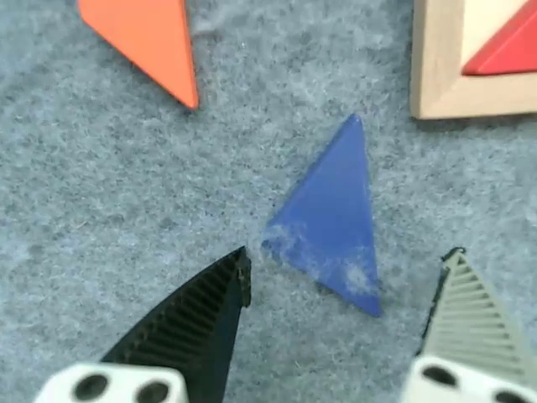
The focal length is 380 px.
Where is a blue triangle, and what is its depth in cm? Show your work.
Pixel: (320, 232)
Endpoints: (267, 224), (371, 215)
Apparent size = √((371 − 267)² + (224 − 215)²) = 104 px
Real size ≈ 3.1 cm
Distance = focal length × real size / apparent size = 380 × 3.1 / 104 = 11.3 cm
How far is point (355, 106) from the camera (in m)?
0.110
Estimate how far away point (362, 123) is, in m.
0.111
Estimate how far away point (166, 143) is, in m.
0.115
